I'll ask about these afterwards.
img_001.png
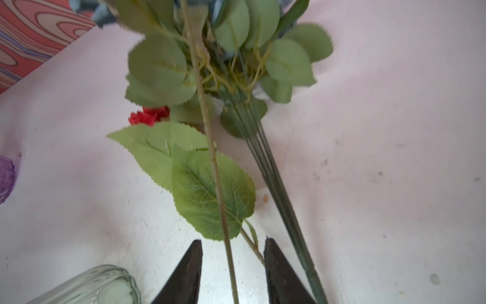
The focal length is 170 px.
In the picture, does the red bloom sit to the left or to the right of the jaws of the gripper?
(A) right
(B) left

B

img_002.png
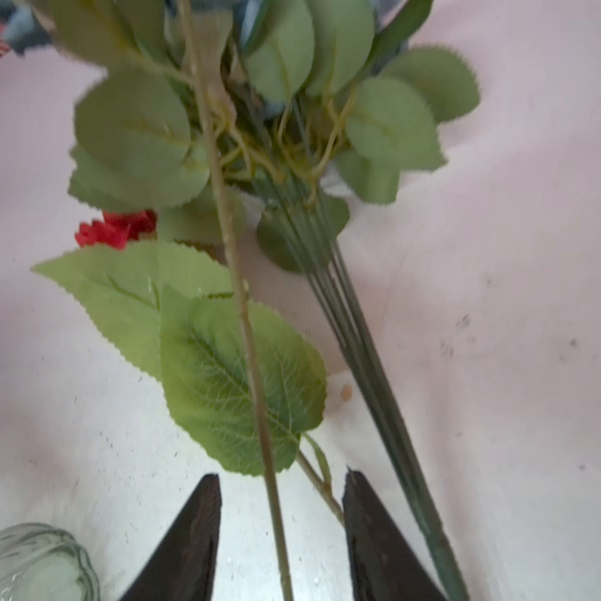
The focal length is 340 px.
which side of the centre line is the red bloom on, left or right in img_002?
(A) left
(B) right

A

